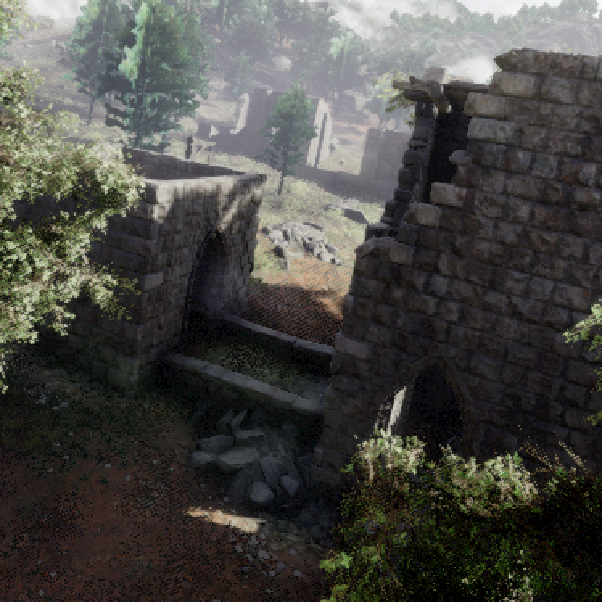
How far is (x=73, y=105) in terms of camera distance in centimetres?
4608

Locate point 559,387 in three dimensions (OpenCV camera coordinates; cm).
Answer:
(451, 143, 937)

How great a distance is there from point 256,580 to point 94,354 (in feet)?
21.4

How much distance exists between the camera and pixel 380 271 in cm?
994

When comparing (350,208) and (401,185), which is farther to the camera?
(350,208)

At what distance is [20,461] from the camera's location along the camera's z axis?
33.6 feet

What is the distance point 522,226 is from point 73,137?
120 feet

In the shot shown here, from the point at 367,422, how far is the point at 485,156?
5.62 meters

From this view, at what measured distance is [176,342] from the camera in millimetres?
14272

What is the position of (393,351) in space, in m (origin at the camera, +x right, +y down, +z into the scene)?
(1.80, 0.91, 10.28)

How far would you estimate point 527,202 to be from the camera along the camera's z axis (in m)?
8.70

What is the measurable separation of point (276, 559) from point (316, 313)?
11.0 m

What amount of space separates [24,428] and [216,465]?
13.0ft

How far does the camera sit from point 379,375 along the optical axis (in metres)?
10.5

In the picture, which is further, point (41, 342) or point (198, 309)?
point (198, 309)

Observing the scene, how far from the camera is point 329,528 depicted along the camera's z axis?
11309 millimetres

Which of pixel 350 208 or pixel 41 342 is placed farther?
pixel 350 208

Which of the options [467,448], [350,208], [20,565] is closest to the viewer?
[20,565]

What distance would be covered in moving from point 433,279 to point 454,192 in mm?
1657

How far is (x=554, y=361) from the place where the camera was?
9281 millimetres

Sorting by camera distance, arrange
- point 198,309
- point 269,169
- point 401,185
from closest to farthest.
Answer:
point 401,185
point 198,309
point 269,169

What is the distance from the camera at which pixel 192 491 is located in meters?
10.9

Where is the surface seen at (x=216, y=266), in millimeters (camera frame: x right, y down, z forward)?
(-2533, -1118, 15500)
